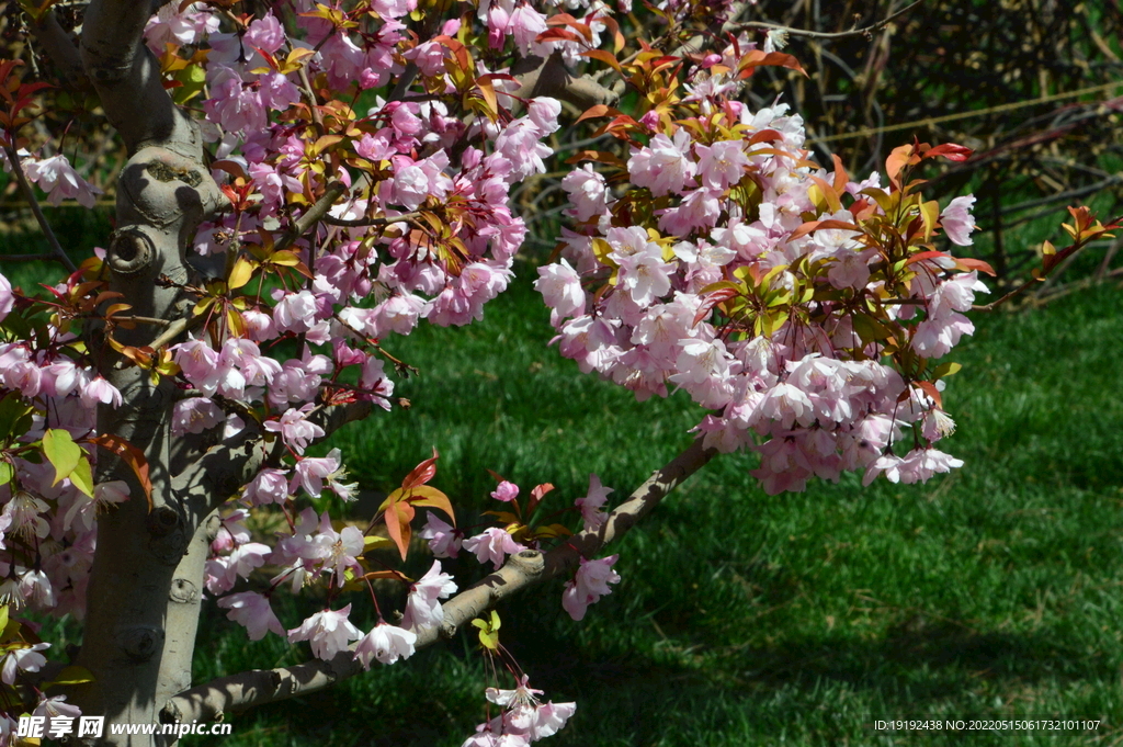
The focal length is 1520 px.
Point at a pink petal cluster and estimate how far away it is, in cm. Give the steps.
Position in the image: (589, 586)
Opposite edges: (566, 611), (615, 555)
Span in the image = √((615 − 566)² + (611 − 555)²) = 74 px
Physical span ≈ 5.6 cm
Distance = focal length × physical span ÷ span in the image = 1520 × 5.6 ÷ 74 = 115.0 cm
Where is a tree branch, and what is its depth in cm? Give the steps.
Position in the image: (457, 607)
Opposite edges: (160, 719), (713, 454)
Span in the image = √((713 − 160)² + (719 − 454)²) = 613 px
Physical span ≈ 43.4 cm
Distance = focal length × physical span ÷ span in the image = 1520 × 43.4 ÷ 613 = 107.6 cm
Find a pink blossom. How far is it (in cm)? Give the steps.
Position in the image: (60, 181)
Opposite edges: (24, 161), (95, 200)
Span in the image = √((95 − 24)² + (200 − 161)²) = 81 px
Physical span ≈ 5.6 cm
Distance = focal length × physical span ÷ span in the image = 1520 × 5.6 ÷ 81 = 105.1 cm
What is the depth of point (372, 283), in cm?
106.0
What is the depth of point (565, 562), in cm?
112.0
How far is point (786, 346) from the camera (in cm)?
96.3
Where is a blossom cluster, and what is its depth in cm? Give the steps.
Position in the image: (764, 294)
Opposite edges: (566, 177), (950, 419)
Span in the image = √((950 − 566)² + (419 − 177)²) = 454 px
Physical span ≈ 29.5 cm
Distance = focal length × physical span ÷ span in the image = 1520 × 29.5 ÷ 454 = 98.8 cm
